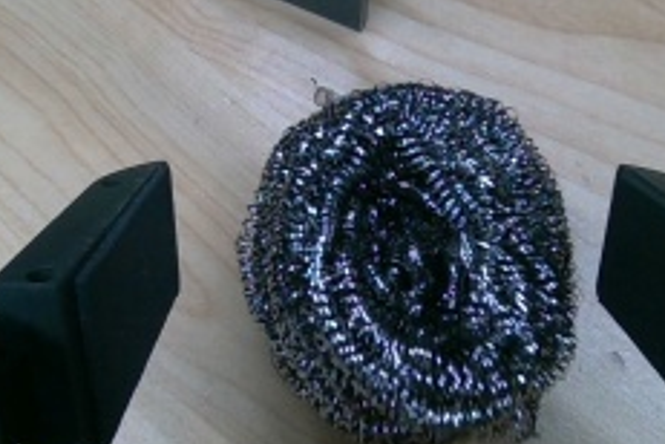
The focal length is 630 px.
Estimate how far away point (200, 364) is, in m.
0.134
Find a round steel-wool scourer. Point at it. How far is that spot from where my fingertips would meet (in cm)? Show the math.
Where the fingertips would meet: pixel (388, 217), depth ≈ 11.2 cm
Round steel-wool scourer: pixel (404, 249), depth ≈ 9.8 cm
Forward = object depth - fingertip depth = 9.8 - 11.2 = -1.4 cm
Right of the fingertips ≈ 0.1 cm
Down from the fingertips ≈ 0.4 cm
Straight-line distance = sqrt(forward^2 + right^2 + down^2) = sqrt((-1.4)^2 + 0.1^2 + 0.4^2) = 1.5 cm
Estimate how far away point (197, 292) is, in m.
0.141
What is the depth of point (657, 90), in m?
0.158
